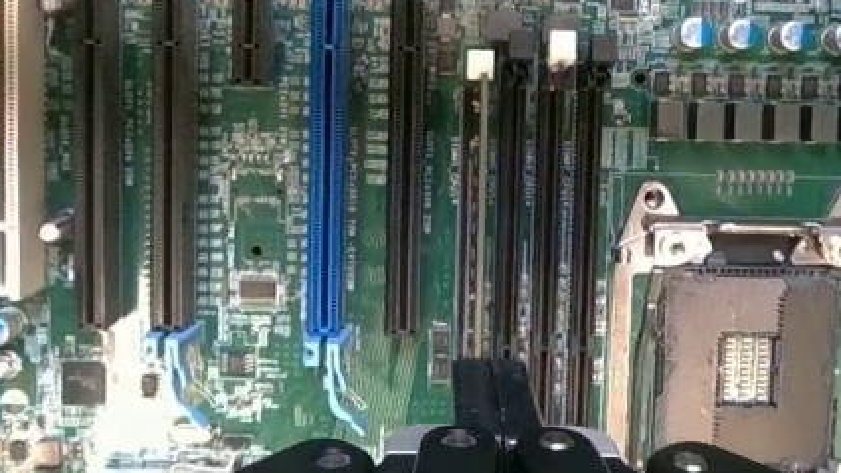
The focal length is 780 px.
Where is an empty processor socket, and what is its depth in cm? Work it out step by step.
Pixel: (748, 345)
Edge pixels: (659, 364), (835, 372)
Span in the image = sqrt((835 - 659)^2 + (372 - 364)^2) = 176 px
Actual span ≈ 5.0 cm
Depth = focal length * actual span / span in the image = 780 * 5.0 / 176 = 22.2 cm
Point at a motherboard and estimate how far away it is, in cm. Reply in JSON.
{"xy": [274, 121], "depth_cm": 21.0}
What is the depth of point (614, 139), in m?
0.21
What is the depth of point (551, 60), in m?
0.19
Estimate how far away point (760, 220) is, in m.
0.21
